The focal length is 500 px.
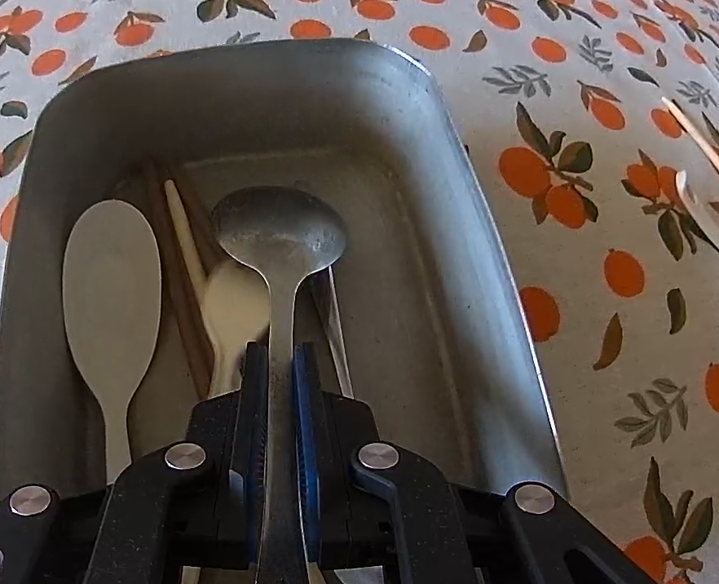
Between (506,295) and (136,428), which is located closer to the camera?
(506,295)

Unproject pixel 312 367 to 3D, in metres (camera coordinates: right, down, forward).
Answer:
(-0.010, 0.017, 0.111)

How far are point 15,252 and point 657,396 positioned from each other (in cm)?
21.3

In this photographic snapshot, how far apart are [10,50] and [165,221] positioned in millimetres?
172

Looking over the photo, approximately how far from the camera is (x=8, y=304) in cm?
9.7

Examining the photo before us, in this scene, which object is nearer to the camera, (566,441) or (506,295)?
(506,295)

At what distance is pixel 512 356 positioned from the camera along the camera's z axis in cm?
11.6

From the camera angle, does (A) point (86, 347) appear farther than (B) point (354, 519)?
Yes

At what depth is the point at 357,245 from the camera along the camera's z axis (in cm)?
17.4

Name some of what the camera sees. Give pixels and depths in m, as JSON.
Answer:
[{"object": "metal tray", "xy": [477, 248], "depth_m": 0.130}, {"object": "metal spoon", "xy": [283, 242], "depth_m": 0.146}, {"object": "pale spoon", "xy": [110, 281], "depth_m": 0.140}]

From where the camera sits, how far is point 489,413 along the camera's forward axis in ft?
0.459

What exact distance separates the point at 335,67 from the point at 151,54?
0.120 metres

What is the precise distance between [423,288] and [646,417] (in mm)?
98

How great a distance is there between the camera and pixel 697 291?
18.4 centimetres

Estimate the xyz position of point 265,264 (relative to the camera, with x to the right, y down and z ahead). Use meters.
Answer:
(-0.027, -0.008, 0.142)

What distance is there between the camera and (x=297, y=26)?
8.92 inches

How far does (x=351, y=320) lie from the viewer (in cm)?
16.3

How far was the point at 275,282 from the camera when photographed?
0.138 m
